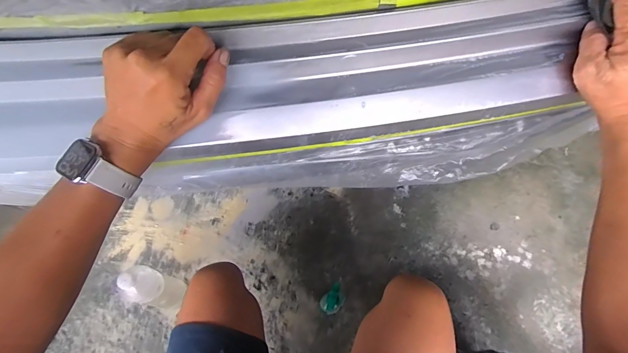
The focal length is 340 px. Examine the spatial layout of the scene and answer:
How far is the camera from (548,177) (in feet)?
3.290

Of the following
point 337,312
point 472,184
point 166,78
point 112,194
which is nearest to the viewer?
point 166,78

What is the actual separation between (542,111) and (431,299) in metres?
0.336

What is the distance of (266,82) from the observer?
35.2 centimetres

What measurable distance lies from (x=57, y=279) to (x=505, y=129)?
20.33 inches

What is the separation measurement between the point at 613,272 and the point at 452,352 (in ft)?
0.964

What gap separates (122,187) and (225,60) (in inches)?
6.04

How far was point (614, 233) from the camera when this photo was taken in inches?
12.99

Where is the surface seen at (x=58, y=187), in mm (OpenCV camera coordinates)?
(-223, 10, 294)

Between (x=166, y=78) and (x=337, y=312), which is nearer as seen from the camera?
(x=166, y=78)

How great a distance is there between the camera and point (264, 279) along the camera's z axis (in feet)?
2.955

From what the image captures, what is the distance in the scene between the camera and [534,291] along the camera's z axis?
0.888 meters

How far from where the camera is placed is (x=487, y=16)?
354 millimetres

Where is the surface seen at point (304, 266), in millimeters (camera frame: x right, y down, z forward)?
(-26, 249, 922)

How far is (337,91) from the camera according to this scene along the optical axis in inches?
14.23

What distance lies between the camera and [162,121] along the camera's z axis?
304 millimetres

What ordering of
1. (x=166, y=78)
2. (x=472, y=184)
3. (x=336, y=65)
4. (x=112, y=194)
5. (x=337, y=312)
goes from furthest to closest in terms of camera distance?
(x=472, y=184) → (x=337, y=312) → (x=336, y=65) → (x=112, y=194) → (x=166, y=78)

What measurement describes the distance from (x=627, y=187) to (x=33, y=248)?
1.742 ft

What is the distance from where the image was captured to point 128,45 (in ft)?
0.939

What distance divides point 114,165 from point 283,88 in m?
0.178

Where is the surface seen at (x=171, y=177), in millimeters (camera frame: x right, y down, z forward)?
(-179, 2, 421)

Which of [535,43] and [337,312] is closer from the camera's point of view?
[535,43]
